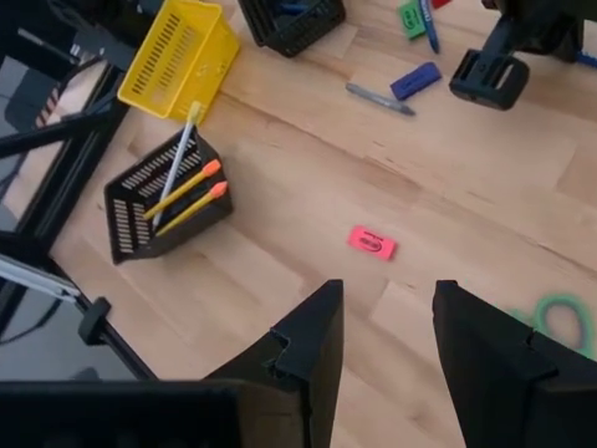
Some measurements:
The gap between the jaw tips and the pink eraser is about 282 mm.
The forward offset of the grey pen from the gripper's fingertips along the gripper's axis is 349 mm.
